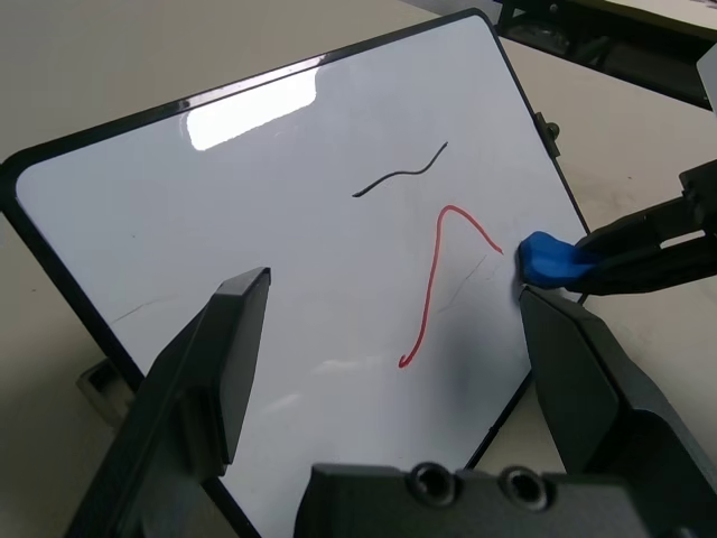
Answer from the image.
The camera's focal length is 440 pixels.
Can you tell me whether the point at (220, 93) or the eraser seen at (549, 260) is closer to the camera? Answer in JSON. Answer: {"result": "point at (220, 93)"}
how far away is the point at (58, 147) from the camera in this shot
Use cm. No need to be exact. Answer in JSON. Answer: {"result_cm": 12}
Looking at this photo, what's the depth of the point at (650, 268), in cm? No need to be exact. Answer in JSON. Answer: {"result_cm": 23}
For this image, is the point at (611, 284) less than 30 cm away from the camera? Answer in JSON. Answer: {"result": true}
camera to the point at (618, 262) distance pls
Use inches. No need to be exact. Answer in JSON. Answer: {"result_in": 9}
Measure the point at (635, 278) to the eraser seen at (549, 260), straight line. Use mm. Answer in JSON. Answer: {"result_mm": 44}
